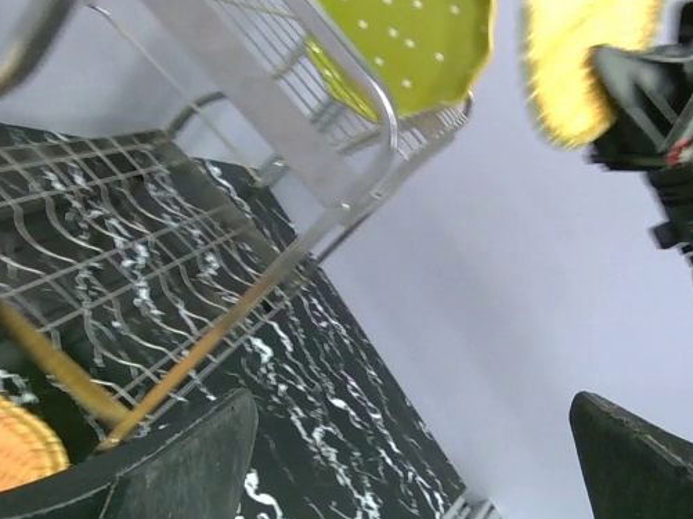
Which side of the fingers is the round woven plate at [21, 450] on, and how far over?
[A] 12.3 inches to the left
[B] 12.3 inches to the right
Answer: A
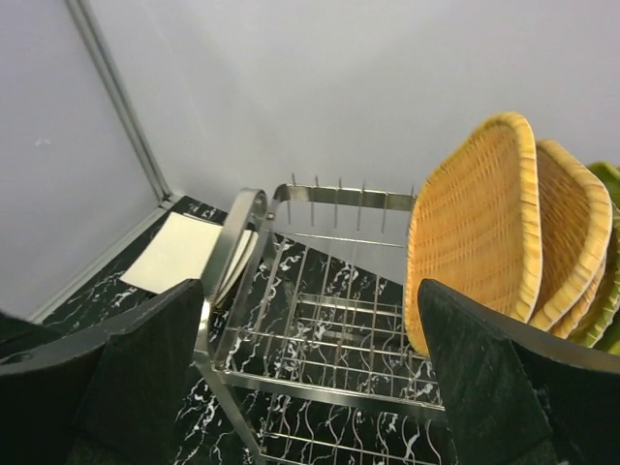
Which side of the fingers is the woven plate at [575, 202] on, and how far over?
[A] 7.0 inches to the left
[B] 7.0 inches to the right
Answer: B
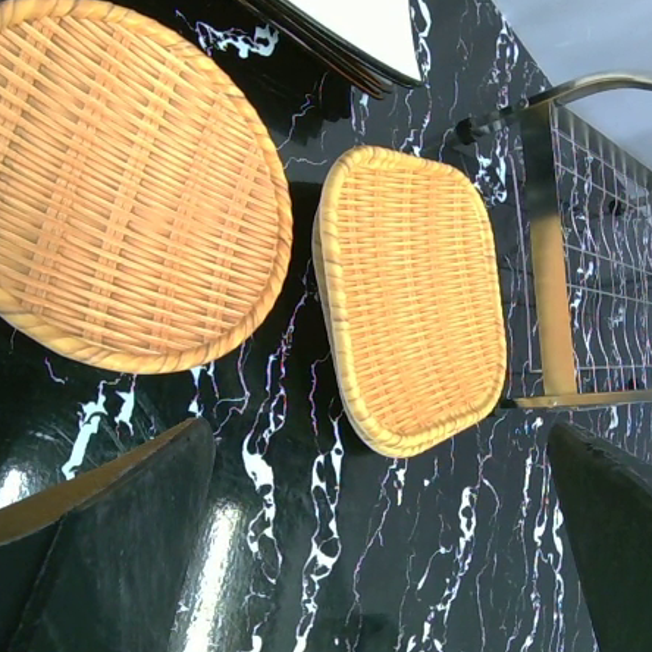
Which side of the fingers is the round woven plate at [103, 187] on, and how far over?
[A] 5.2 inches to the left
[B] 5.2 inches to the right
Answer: A
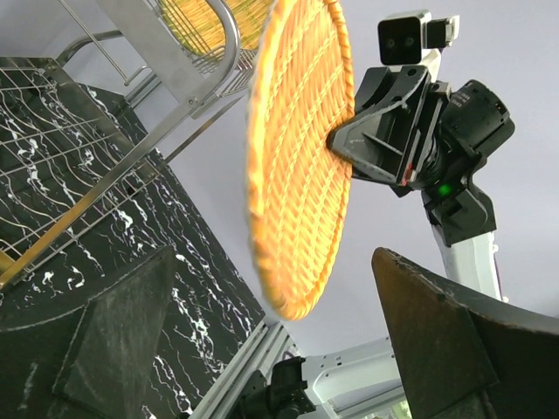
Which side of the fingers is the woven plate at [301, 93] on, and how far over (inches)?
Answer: 0.5 inches to the right.
